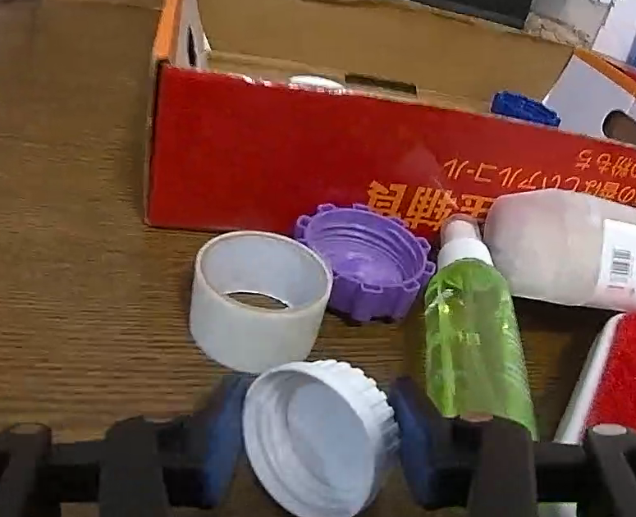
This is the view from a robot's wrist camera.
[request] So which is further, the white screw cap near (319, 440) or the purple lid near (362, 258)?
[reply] The purple lid
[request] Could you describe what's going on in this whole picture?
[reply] A gripper with dark blue pads reaches over a brown wood-grain surface scattered with small household items, including a white ring, a purple lid, a clear green bottle and a whitish bottle lying down. Behind them is a red cardboard box with Japanese writing that appears upside down, with a blue item visible inside. A fuzzy red and white object peeks in at the right edge.
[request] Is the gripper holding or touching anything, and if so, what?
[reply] There is a white ridged plastic cap between the gripper's jaws.
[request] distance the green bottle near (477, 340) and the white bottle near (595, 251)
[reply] 62 millimeters
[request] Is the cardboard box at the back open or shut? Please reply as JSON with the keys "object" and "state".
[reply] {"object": "cardboard box", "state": "open"}
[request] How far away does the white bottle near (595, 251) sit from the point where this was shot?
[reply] 206 millimeters
